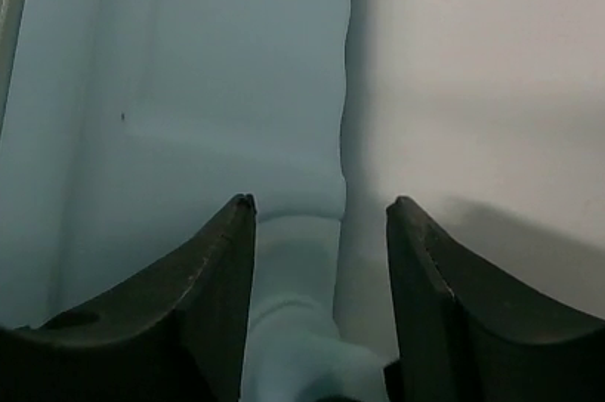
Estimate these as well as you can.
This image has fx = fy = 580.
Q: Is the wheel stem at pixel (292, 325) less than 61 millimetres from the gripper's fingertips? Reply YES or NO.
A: YES
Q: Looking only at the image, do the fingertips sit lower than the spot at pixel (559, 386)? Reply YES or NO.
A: NO
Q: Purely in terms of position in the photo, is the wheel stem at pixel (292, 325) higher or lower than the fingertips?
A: lower
